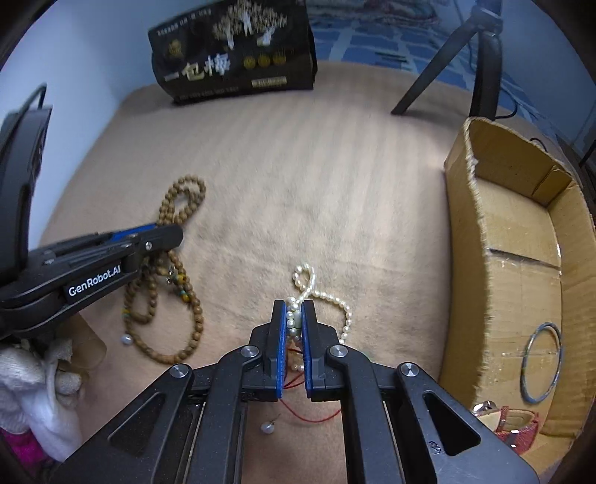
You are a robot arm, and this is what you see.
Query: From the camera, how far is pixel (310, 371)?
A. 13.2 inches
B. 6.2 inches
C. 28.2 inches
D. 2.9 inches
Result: D
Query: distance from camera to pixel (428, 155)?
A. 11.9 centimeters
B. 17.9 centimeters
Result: B
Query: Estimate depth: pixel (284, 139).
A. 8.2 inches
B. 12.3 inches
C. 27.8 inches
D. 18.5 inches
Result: A
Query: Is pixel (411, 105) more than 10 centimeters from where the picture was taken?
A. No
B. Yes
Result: B
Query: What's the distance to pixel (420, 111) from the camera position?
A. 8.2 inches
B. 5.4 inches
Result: A
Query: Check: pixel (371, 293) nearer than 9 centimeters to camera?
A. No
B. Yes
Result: A
